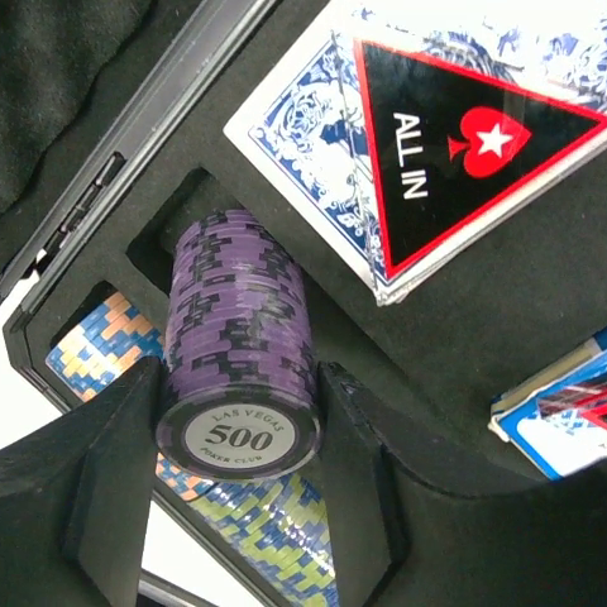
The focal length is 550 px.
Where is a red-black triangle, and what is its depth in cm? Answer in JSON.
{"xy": [423, 91], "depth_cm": 12.2}
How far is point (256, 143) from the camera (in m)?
0.144
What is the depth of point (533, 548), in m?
0.044
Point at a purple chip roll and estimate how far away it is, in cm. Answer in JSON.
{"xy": [237, 416], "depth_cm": 12.6}
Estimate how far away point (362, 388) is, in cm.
11.8
